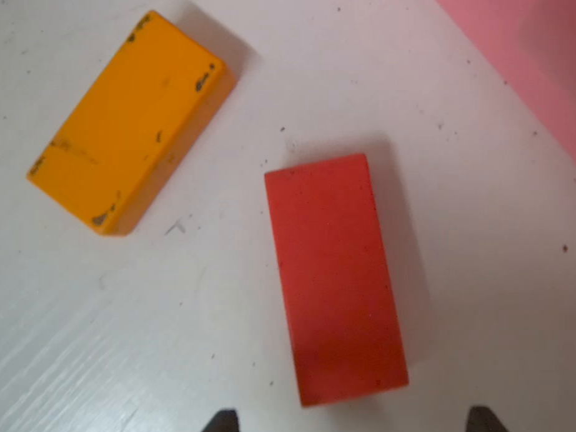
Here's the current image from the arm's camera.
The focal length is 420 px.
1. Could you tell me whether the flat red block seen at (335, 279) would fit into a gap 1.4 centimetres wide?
No
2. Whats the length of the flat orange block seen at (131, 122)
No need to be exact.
~6 centimetres
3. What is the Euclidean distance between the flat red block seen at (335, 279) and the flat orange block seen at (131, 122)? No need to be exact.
~7 centimetres
